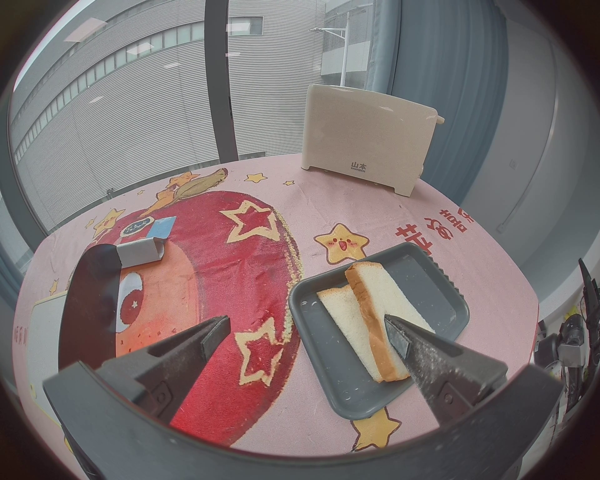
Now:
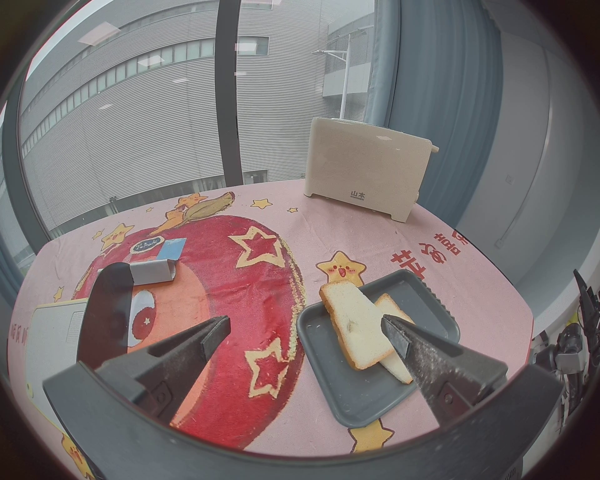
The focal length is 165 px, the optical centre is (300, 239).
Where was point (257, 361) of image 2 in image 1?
[248, 344]
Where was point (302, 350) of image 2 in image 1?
[298, 331]
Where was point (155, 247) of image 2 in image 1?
[144, 227]
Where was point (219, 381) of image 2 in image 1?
[207, 367]
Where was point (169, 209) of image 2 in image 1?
[160, 190]
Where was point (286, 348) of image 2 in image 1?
[280, 329]
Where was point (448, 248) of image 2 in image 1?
[454, 225]
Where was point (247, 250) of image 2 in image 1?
[239, 225]
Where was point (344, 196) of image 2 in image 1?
[344, 167]
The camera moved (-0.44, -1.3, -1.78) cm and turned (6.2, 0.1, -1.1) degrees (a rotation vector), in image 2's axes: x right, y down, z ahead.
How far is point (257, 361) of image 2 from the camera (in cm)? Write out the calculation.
Same point in image 1: (248, 344)
Lens distortion: too large to triangulate
Estimated depth ≈ 11.4 cm
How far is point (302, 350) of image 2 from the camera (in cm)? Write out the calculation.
Same point in image 1: (298, 331)
Lens distortion: too large to triangulate
Estimated depth ≈ 12.5 cm
